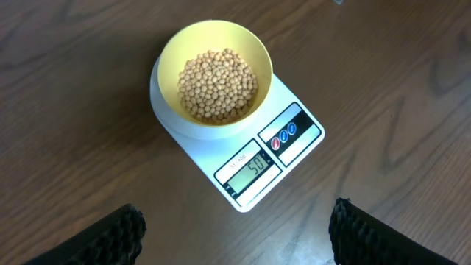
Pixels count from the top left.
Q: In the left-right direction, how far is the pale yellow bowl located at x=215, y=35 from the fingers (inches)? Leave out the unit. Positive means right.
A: -1.0
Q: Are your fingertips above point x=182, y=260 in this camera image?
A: yes
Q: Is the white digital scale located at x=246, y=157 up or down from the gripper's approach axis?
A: down
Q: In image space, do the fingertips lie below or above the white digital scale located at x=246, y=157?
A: below
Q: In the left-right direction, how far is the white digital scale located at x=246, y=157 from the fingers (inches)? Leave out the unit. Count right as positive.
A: +0.4
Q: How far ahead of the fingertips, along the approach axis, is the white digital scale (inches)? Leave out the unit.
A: 7.1
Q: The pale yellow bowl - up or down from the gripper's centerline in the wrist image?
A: up
